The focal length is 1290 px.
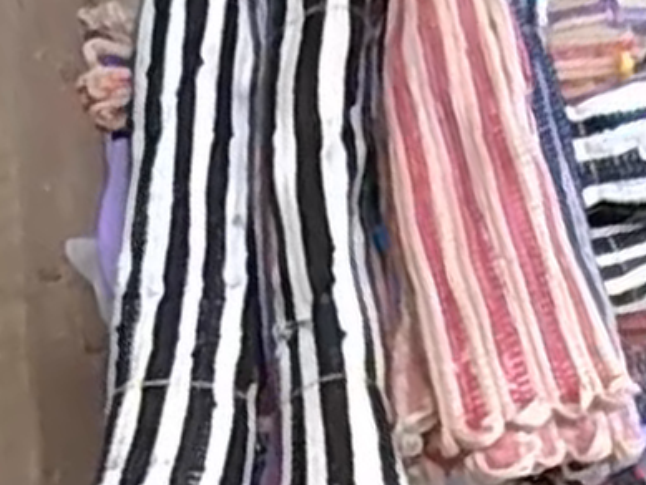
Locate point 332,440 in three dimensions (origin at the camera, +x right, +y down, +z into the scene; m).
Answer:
(0.005, 0.102, 0.660)

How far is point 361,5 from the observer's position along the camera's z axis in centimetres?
80.5

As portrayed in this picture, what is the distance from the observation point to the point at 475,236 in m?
0.69

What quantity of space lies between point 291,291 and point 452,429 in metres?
0.12

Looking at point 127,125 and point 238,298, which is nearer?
point 238,298

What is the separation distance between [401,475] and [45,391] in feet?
2.66

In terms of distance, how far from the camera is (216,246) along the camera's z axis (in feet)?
2.43

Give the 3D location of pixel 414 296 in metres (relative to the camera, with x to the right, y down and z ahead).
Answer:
(0.049, 0.029, 0.692)

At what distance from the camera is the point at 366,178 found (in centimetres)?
76.4

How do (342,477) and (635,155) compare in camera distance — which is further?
(635,155)

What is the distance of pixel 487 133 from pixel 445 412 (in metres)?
0.16

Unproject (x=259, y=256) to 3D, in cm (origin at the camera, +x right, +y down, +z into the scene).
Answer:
(-3.6, 0.8, 74.1)

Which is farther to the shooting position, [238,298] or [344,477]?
[238,298]

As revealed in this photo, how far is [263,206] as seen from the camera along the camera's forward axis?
0.75 meters

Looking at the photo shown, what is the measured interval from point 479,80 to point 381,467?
22.5cm

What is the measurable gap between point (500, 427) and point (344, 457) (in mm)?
80

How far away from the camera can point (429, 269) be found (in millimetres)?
689

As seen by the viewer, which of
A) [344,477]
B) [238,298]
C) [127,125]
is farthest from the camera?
[127,125]

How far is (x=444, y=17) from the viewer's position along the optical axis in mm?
753

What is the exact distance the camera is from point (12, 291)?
4.825 feet

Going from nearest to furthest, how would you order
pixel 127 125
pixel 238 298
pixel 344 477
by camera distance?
pixel 344 477 → pixel 238 298 → pixel 127 125

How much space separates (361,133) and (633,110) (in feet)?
0.66

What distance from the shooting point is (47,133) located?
61.11 inches
